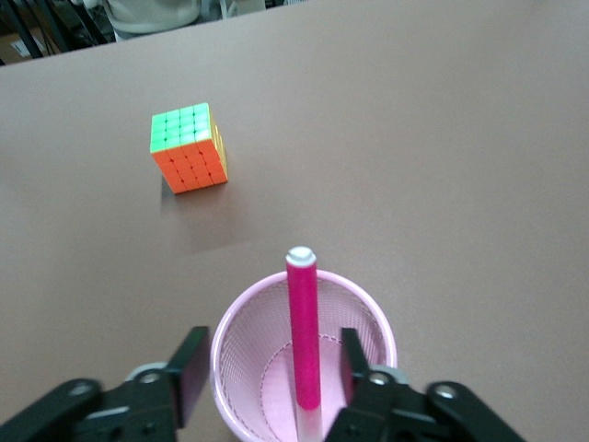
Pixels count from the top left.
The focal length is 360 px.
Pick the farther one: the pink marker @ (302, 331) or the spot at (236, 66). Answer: the spot at (236, 66)
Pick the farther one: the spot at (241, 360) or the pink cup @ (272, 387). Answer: the pink cup @ (272, 387)
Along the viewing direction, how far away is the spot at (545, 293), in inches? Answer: 10.6 inches
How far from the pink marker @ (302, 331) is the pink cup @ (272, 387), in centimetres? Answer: 8.0 centimetres
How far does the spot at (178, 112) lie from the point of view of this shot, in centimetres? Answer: 37.0 centimetres
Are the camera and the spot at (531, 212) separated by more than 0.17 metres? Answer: yes
